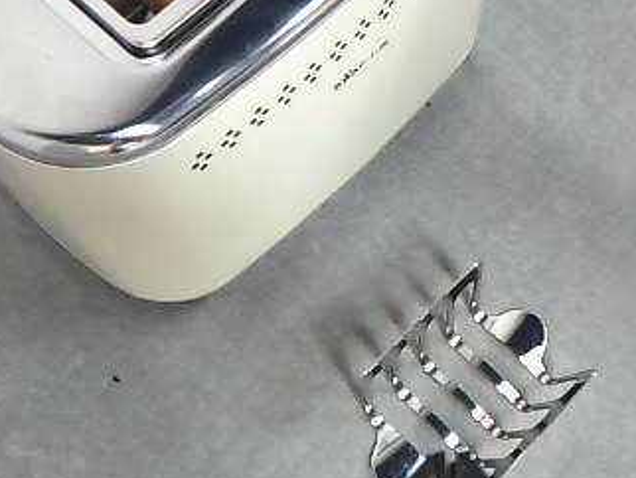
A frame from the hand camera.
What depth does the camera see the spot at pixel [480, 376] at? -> Somewhere near 0.448 meters.
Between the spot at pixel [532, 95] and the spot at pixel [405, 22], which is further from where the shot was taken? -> The spot at pixel [532, 95] is farther.
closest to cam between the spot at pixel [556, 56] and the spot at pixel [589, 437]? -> Pretty sure it's the spot at pixel [589, 437].
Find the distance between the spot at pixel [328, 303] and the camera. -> 0.463 meters from the camera.
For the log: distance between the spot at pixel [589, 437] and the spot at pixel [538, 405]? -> My estimate is 0.030 meters.
